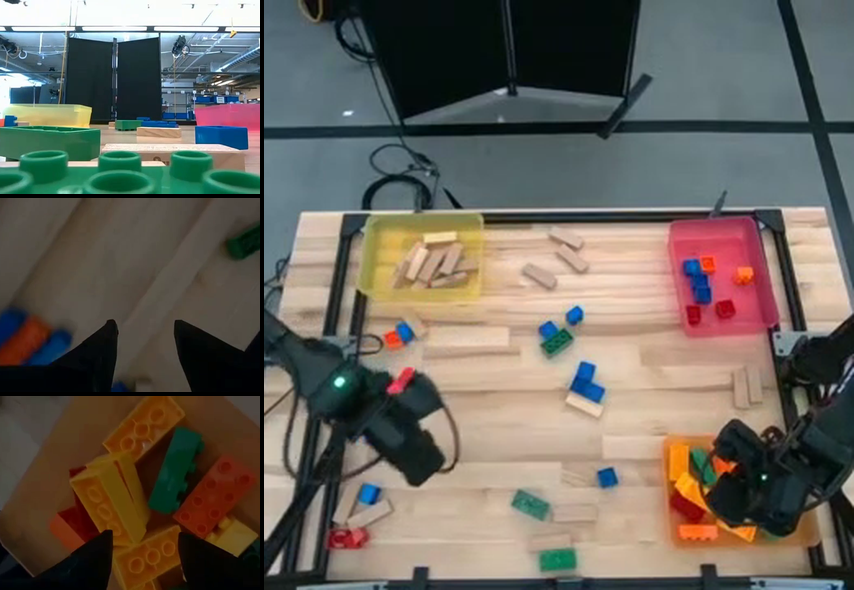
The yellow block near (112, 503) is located 0.04 m from the end effector's fingertips.
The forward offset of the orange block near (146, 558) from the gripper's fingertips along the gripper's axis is 0.04 m.
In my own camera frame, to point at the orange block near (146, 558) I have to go down.
